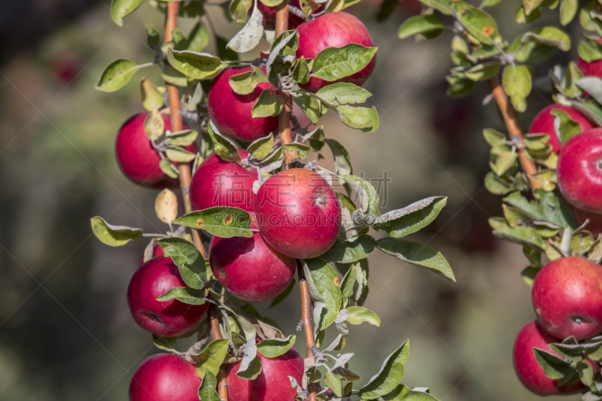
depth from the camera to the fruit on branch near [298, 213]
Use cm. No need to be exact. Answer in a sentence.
Relative to the camera, the fruit on branch near [298, 213] sits at a depth of 55 cm.
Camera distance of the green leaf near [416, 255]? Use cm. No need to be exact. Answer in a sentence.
From the viewpoint of this photo, the green leaf near [416, 255] is 57 cm away.
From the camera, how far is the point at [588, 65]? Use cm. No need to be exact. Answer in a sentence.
The point at [588, 65] is at a depth of 74 cm.
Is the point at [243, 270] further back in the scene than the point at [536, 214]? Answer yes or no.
No.
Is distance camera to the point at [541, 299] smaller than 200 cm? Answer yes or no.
Yes.
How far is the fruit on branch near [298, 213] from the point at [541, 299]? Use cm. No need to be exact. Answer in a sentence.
The Euclidean distance from the fruit on branch near [298, 213] to the point at [541, 299] measures 30 cm.
